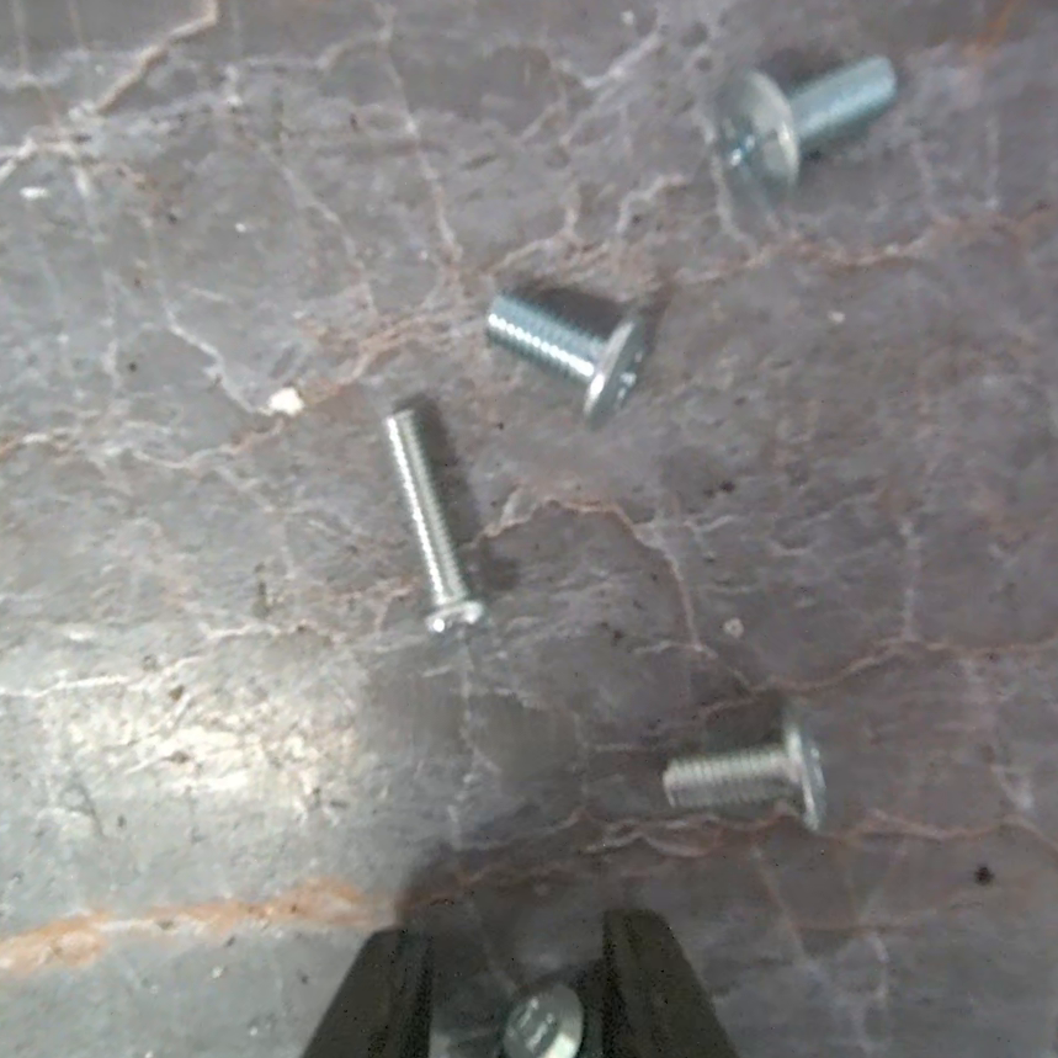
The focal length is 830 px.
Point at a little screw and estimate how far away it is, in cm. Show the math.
Position in the image: (594, 356)
Endpoints: (508, 350), (638, 370)
Size in pixels = √((638 − 508)² + (370 − 350)²) = 132 px
Real size ≈ 1.3 cm
Distance = focal length × real size ÷ size in pixels = 830 × 1.3 ÷ 132 = 8.2 cm
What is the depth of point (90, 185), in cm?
9.0
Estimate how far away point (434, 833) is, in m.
0.097
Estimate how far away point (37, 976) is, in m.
0.104
